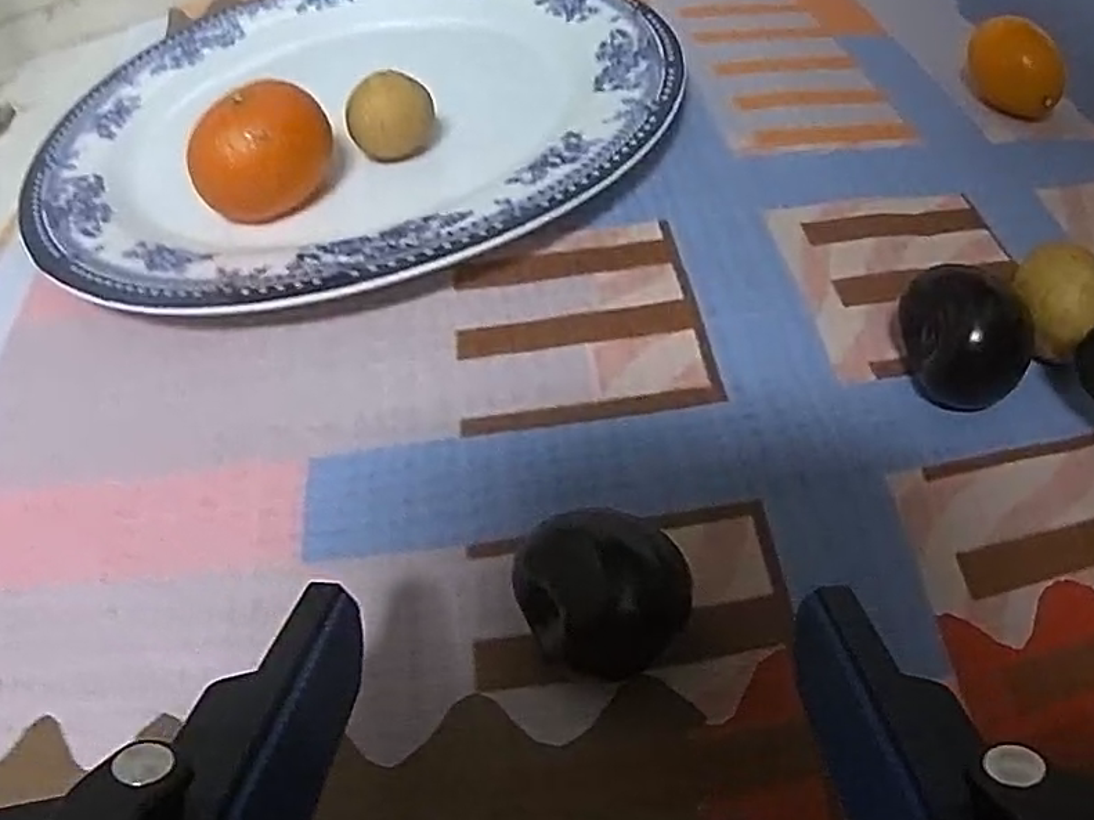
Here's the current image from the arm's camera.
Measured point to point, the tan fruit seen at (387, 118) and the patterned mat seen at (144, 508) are 123 mm apart.
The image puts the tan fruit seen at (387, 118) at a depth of 222 mm.
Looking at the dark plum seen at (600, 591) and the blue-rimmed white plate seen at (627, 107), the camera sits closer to the dark plum.
